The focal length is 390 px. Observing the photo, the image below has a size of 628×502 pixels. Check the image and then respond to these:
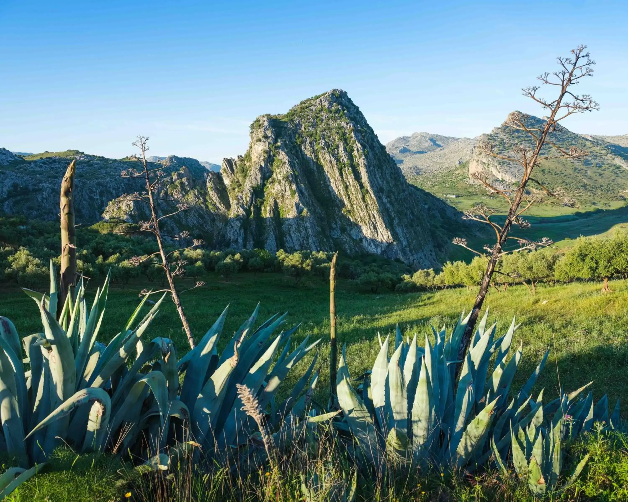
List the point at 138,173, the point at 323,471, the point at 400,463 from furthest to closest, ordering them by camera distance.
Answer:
the point at 138,173, the point at 400,463, the point at 323,471

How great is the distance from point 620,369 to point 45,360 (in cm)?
876

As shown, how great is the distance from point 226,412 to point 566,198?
4192 mm

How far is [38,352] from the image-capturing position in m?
2.86

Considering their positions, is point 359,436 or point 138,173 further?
point 138,173

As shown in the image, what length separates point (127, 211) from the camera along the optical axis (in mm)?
76812

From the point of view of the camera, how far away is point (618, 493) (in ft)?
8.97

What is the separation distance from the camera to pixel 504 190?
464cm

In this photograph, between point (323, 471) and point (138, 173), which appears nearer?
point (323, 471)

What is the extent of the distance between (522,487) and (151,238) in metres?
61.0

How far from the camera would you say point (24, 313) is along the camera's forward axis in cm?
1770

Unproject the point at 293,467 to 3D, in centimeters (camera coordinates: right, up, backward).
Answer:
(-15, -157, -284)

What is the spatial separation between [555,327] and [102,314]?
35.9 feet

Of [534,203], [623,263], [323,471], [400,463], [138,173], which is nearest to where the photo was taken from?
[323,471]

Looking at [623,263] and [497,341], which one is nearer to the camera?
[497,341]

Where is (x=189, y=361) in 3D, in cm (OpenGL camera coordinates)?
(-108, -95, -339)

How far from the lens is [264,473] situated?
2801mm

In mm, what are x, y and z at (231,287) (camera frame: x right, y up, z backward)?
(-8063, -3576, -38312)

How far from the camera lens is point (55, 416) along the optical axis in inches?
86.2

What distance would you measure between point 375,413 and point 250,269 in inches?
1870

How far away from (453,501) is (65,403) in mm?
2589

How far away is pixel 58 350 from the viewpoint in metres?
2.48

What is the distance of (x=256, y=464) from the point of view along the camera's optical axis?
2887 mm
